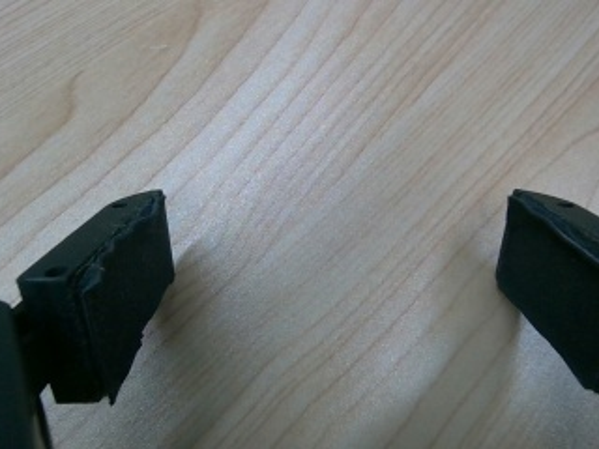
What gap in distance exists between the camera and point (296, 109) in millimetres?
124

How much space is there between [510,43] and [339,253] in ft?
0.312

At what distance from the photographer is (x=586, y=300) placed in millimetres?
68

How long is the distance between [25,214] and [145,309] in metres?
0.055

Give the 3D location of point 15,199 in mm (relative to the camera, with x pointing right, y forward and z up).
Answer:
(-78, 113, 7)

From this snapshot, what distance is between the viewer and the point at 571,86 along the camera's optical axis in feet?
0.414

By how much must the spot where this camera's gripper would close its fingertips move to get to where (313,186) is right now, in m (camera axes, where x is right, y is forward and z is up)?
(-0.008, 0.002, 0.013)

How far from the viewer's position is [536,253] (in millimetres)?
81

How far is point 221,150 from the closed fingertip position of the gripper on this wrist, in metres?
0.042

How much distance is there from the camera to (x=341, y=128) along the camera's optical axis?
0.121 meters

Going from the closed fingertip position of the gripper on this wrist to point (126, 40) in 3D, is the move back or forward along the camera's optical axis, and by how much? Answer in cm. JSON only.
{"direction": "forward", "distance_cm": 2.4}

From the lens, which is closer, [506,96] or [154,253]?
[154,253]

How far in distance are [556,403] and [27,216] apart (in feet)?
0.461

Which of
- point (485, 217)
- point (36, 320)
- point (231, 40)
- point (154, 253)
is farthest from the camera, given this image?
point (231, 40)

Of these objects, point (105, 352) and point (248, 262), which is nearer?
point (105, 352)

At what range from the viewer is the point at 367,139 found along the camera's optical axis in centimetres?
11.9

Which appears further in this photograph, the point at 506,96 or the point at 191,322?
the point at 506,96

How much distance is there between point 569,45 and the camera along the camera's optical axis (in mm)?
133

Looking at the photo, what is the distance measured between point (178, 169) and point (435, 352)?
3.28 inches

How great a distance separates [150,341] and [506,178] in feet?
0.341

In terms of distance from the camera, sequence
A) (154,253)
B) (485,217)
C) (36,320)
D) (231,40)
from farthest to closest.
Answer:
1. (231,40)
2. (485,217)
3. (154,253)
4. (36,320)

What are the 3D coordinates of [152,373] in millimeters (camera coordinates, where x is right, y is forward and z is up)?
(-34, 95, -35)

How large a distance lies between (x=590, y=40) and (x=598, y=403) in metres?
0.116

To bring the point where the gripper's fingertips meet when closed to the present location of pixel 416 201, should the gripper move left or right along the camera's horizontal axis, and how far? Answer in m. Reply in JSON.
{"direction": "right", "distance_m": 0.020}

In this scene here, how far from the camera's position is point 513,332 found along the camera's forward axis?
0.097 meters

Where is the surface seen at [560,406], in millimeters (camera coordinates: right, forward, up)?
(59, 90, -41)

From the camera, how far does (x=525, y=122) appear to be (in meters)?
0.121
